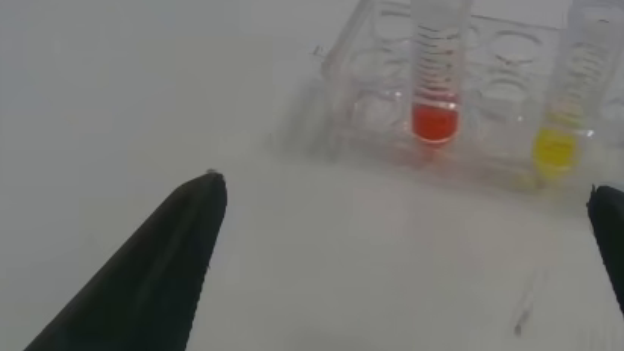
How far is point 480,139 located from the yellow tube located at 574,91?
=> 82 mm
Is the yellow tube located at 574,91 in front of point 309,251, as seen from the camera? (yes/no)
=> yes
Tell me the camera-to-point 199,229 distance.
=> 106 mm
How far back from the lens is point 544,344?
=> 238 mm
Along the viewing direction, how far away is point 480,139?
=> 322 mm
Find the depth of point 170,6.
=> 484 mm
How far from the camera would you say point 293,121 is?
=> 368 mm
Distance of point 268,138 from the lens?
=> 360 mm
